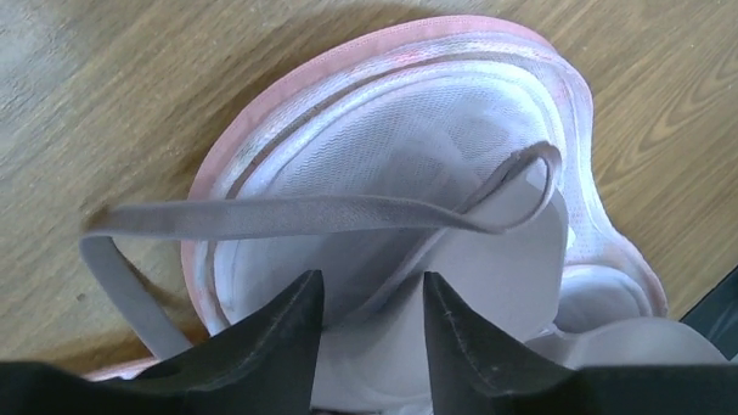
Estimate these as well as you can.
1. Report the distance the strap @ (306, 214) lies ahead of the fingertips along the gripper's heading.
1.3 centimetres
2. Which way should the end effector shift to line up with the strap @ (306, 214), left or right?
left
